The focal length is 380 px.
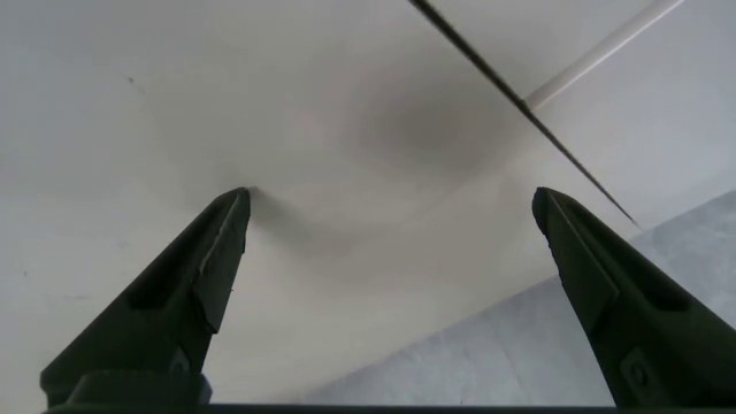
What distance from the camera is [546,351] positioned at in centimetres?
63.1

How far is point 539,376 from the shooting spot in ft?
2.074

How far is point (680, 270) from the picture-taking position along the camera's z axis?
528mm

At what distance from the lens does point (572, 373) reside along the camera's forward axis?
1.972 feet

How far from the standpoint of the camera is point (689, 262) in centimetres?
52.3

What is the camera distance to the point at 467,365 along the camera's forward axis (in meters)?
0.720

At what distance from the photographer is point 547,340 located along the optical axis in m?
0.631

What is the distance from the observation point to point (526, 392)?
644 mm

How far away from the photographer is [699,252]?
51.6 centimetres
